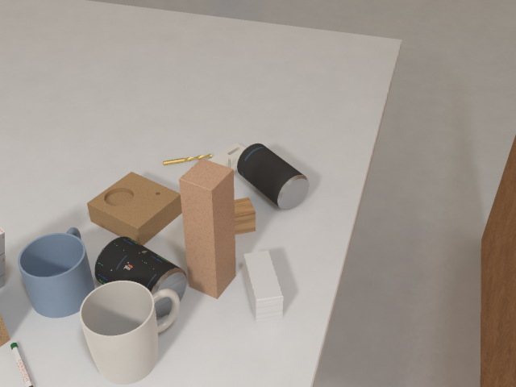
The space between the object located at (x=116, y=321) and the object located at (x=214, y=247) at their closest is 6.4 cm.
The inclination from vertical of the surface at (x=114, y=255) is 65°.
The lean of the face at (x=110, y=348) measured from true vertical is 1°.
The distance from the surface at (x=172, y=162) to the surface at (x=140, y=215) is 19.1 cm.
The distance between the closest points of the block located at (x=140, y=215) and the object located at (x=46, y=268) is 5.9 cm.
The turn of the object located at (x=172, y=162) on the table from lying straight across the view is 16°.
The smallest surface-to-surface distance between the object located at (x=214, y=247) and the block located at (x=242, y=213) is 7.1 cm.
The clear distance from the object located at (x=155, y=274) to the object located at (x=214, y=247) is 1.2 cm.
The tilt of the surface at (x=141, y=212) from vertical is 90°.
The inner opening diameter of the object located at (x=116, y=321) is 8.1 cm.
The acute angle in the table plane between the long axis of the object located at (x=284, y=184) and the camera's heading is 37°.
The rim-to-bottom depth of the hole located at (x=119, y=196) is 0.9 cm.
